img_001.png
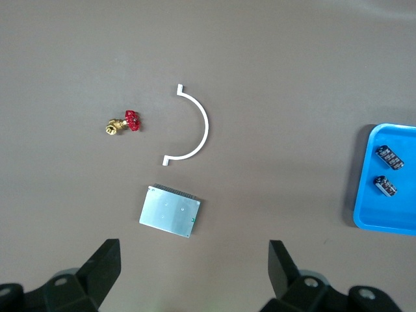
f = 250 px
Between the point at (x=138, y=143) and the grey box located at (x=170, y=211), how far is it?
Looks like 7.3 inches.
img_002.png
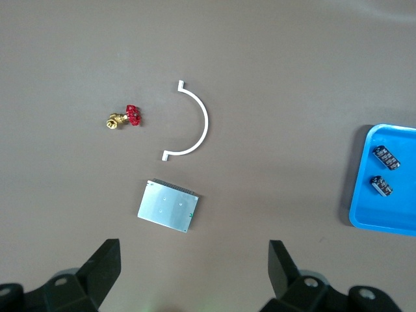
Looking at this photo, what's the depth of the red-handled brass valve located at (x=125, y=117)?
About 23.7 inches.
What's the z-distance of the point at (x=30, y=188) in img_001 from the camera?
It's 25.6 inches away.
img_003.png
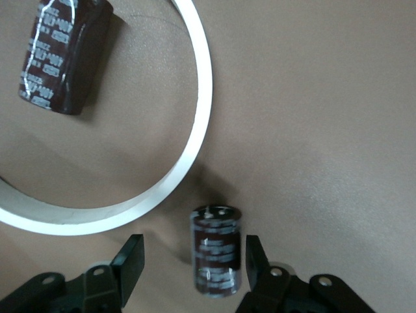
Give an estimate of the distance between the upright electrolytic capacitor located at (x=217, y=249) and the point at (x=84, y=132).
Best guess: 4.1 inches.
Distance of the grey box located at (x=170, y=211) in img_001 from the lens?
Depth: 24.1 inches.
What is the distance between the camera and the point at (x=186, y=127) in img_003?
I'd estimate 6.1 inches.
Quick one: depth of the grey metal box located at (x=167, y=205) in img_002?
That's 24.4 inches.
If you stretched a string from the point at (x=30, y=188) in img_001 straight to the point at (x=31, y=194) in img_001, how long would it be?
The distance is about 0.5 inches.
